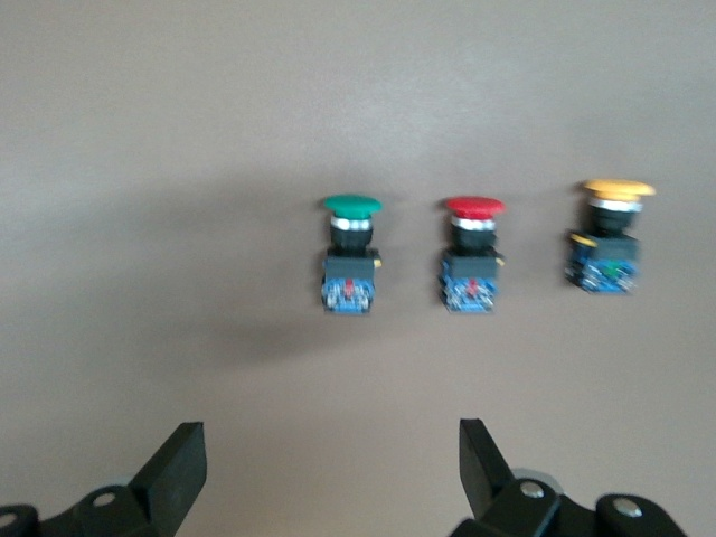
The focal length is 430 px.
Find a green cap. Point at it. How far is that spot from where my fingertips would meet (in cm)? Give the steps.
Where the fingertips would meet: pixel (332, 427), depth ~ 16.4 cm
Green cap: pixel (349, 206), depth ~ 27.8 cm
Forward = object depth - fingertip depth = 27.8 - 16.4 = 11.4 cm
Right of the fingertips ~ 0.4 cm
Down from the fingertips ~ -10.1 cm
Straight-line distance = sqrt(forward**2 + right**2 + down**2) = sqrt(11.4**2 + 0.4**2 + (-10.1)**2) = 15.2 cm
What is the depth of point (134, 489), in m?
0.11
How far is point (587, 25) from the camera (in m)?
0.28
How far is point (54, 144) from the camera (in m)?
0.28
